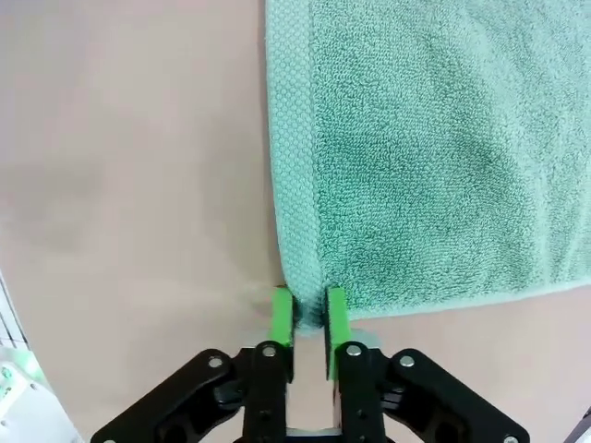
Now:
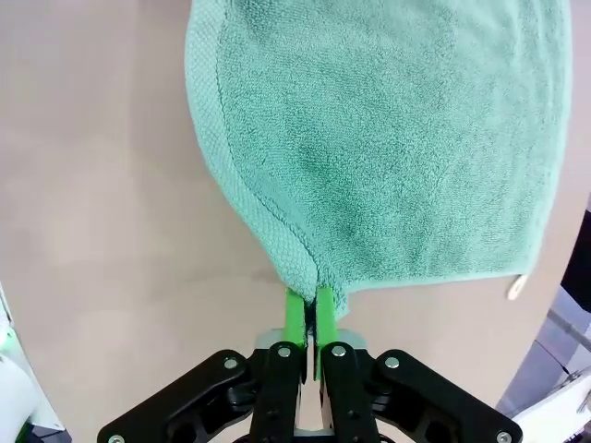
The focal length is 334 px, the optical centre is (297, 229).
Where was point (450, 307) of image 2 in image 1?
[577, 317]
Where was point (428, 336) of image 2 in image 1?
[552, 353]
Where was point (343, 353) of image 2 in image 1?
on the gripper
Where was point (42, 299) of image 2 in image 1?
[70, 335]
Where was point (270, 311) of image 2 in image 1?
[392, 342]
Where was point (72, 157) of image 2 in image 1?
[105, 130]
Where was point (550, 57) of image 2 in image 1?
out of view
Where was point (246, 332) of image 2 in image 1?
hidden
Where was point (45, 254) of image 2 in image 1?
[71, 275]
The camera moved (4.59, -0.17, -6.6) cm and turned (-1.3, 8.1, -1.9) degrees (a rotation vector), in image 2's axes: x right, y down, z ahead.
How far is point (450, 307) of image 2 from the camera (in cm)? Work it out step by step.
In image 1: (577, 317)
Lens distortion: too large to triangulate
Depth ≈ 28.8 cm
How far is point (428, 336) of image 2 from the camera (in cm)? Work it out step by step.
In image 1: (552, 353)
Lens distortion: too large to triangulate
Depth ≈ 29.6 cm
